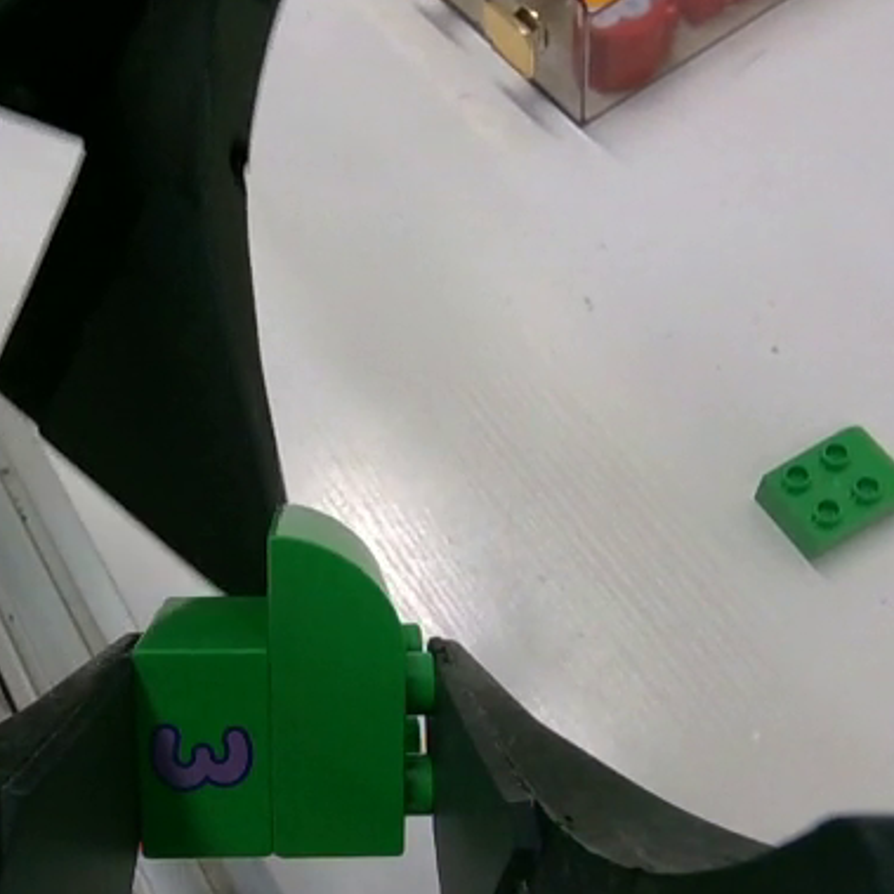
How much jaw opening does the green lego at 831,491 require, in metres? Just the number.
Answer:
0.044
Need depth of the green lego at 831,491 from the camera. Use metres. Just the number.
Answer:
0.325
